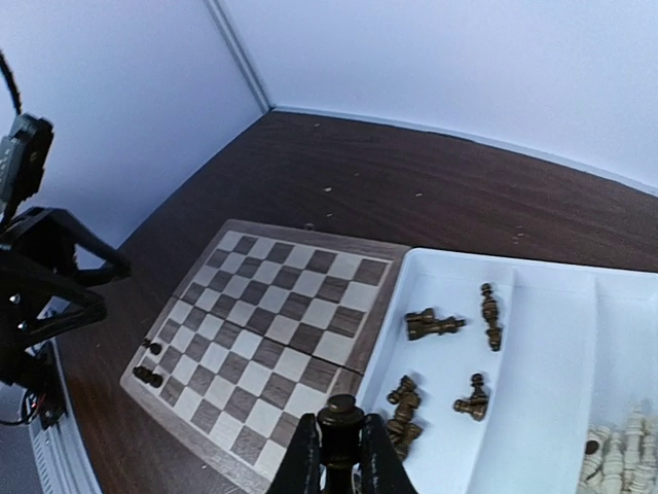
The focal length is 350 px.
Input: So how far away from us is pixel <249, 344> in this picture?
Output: approx. 13.7 in
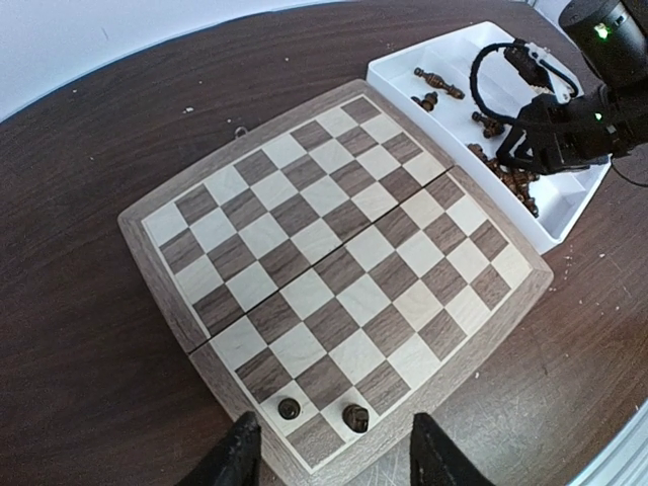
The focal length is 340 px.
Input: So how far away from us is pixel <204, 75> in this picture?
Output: approx. 14.4 in
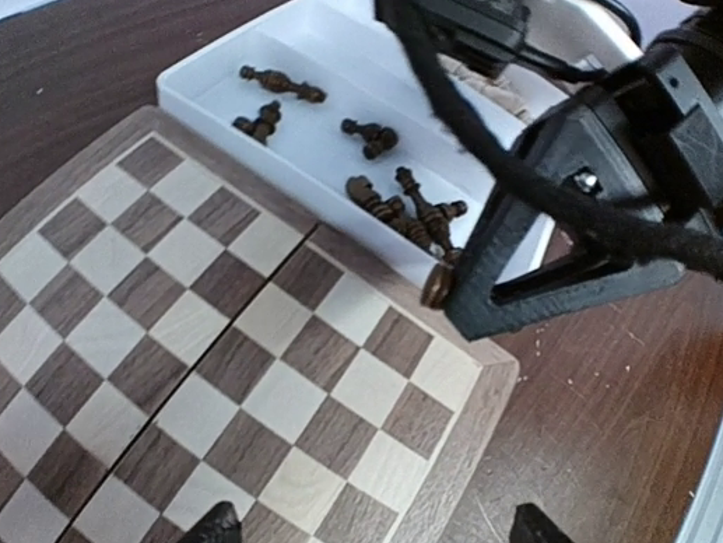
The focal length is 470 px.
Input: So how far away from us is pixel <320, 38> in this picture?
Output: approx. 15.4 in
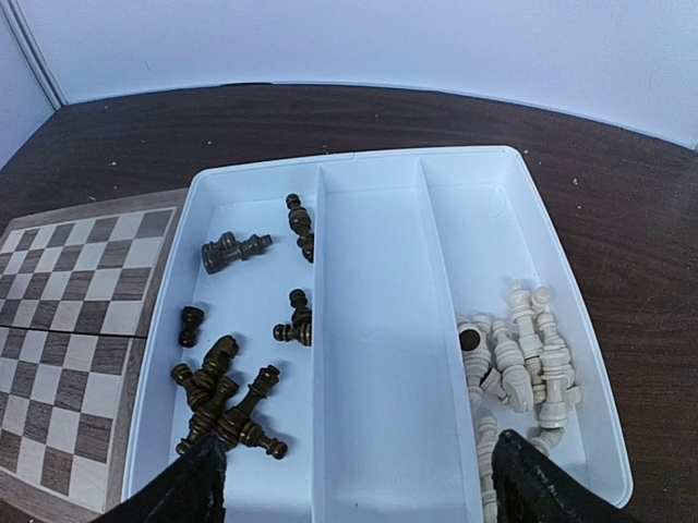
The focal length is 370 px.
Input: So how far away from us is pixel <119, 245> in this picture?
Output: approx. 10.6 in
